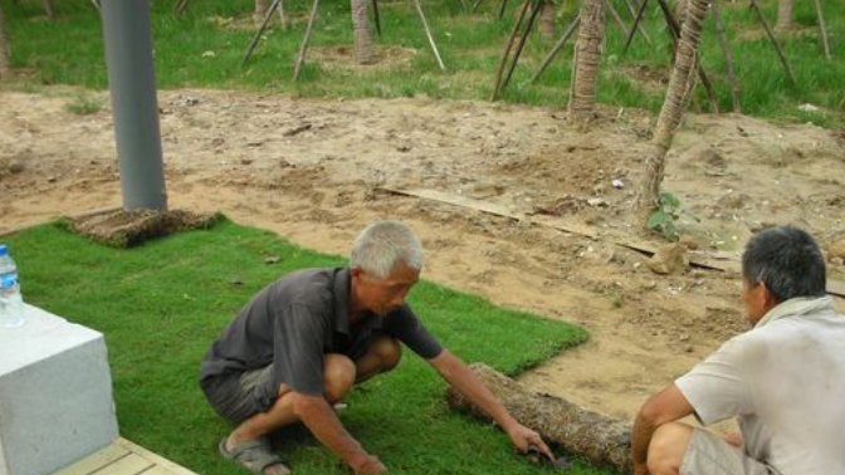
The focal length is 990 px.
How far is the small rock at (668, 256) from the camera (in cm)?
668.0
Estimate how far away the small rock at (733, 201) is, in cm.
787.5
